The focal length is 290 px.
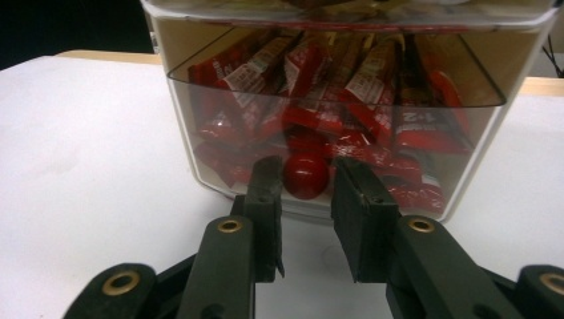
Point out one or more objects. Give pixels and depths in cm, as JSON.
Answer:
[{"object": "small red ball knob", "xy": [306, 177], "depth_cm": 8.9}]

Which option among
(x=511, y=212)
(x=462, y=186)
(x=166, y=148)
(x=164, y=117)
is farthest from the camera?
(x=164, y=117)

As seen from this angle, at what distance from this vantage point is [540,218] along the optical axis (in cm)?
15.5

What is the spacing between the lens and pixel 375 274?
0.077m

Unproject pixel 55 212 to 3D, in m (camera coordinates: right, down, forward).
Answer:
(-0.134, 0.031, 0.170)

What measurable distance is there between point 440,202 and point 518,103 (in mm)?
204

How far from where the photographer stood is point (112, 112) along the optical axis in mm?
260

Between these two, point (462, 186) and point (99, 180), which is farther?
point (99, 180)

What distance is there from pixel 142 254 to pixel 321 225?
9.3cm

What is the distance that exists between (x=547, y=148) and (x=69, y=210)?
31.7cm

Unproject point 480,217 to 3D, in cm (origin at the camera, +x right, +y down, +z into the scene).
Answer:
(10.9, 3.2, 15.7)

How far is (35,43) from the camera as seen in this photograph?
21.51 inches

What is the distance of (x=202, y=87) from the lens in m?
0.120

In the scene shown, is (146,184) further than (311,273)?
Yes

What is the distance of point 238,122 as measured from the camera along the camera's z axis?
0.412 feet

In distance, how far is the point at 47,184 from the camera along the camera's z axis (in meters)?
0.189

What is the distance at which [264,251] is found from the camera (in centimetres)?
7.5

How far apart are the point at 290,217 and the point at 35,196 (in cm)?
16.2
